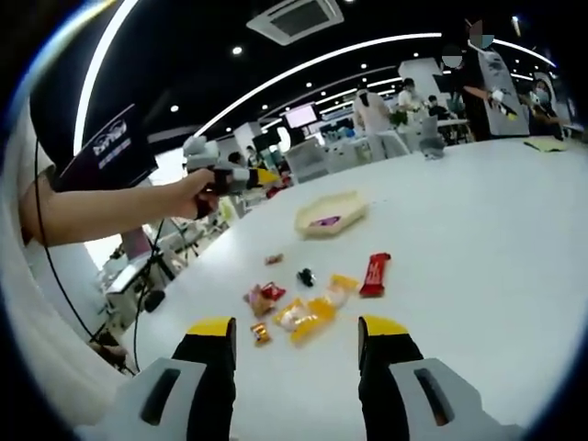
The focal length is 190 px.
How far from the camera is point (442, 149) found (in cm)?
62.2

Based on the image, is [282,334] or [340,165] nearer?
[282,334]

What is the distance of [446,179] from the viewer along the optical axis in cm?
44.2

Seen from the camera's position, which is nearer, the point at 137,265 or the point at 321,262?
the point at 321,262

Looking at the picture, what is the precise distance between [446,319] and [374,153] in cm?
226.2

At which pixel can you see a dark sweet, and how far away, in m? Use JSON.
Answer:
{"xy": [305, 276], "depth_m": 0.335}

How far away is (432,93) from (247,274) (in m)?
5.54

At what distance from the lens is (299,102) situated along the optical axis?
16.992 feet

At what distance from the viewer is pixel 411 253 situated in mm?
279

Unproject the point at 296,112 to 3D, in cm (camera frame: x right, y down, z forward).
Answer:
(-1.6, -180.6, 266.3)

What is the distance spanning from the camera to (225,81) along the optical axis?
278.0 centimetres

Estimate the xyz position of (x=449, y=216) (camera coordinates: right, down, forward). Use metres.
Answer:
(0.308, -0.023, 0.304)

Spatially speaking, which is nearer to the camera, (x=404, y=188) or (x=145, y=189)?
(x=145, y=189)

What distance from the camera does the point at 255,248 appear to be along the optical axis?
1.832 feet

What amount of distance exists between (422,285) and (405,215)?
210mm

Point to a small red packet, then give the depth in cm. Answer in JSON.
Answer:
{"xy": [274, 291], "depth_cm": 32.4}

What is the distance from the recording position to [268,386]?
170 millimetres

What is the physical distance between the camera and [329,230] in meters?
0.44

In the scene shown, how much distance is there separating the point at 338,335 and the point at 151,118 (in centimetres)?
415.1
